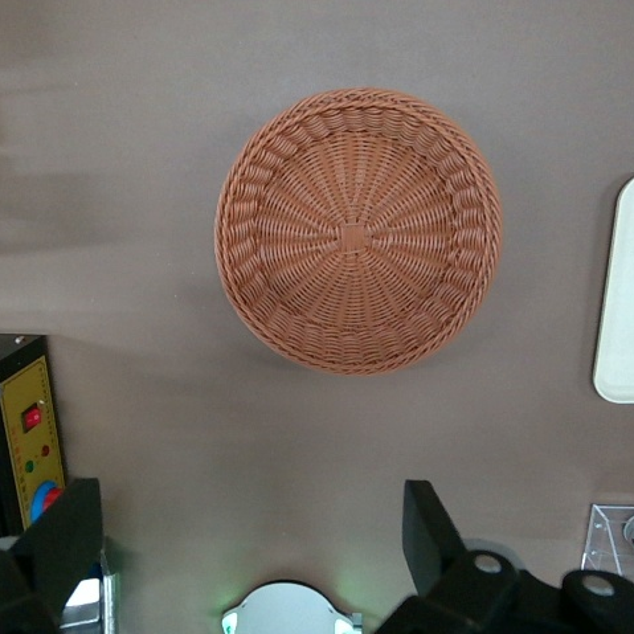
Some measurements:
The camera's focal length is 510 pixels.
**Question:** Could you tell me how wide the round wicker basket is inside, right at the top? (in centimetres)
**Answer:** about 27.4 cm

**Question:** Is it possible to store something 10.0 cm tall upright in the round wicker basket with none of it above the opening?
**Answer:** nope

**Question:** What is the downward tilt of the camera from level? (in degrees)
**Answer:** about 74°

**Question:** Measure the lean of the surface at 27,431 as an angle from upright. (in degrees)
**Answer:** about 1°

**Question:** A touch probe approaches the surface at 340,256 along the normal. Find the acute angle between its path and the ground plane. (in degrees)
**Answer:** about 87°

